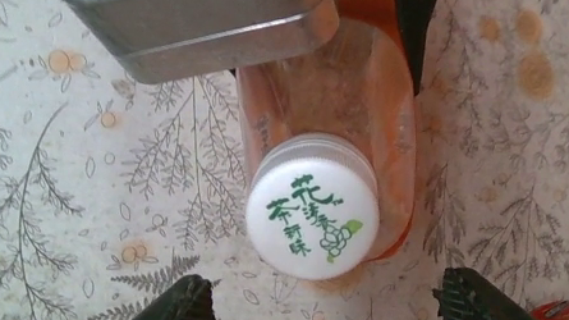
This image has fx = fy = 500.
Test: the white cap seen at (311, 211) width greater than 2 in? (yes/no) no
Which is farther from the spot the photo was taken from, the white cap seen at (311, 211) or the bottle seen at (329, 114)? the bottle
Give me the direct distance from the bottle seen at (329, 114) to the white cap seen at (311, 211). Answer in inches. about 2.3 in
